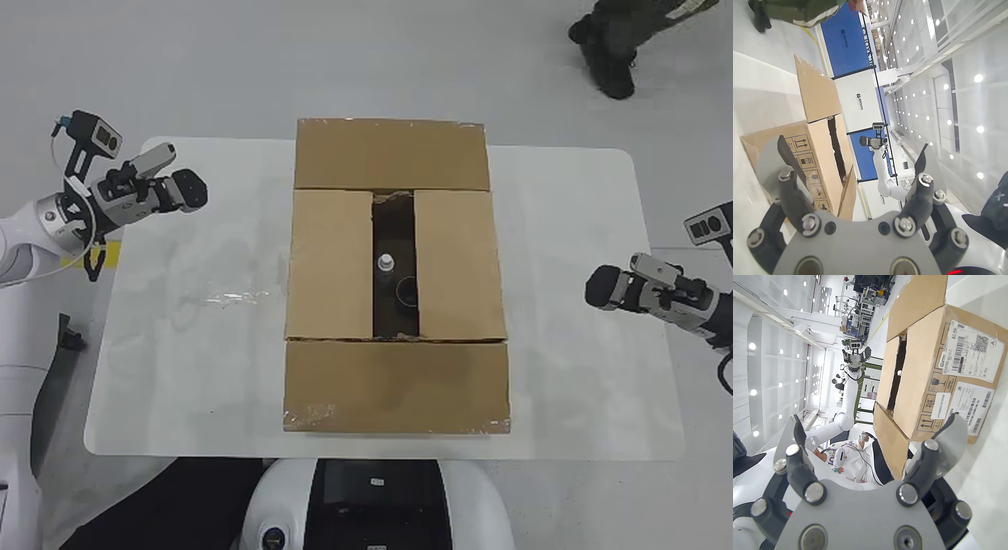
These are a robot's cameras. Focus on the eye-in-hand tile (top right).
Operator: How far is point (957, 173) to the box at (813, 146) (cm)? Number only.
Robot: 654.7
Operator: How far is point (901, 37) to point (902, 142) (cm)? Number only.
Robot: 527.7
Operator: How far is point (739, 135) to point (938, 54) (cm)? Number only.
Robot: 563.3
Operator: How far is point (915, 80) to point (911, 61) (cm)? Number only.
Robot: 89.0
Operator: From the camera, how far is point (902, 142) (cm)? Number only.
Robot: 733.8
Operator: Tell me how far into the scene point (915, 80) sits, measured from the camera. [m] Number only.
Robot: 6.543
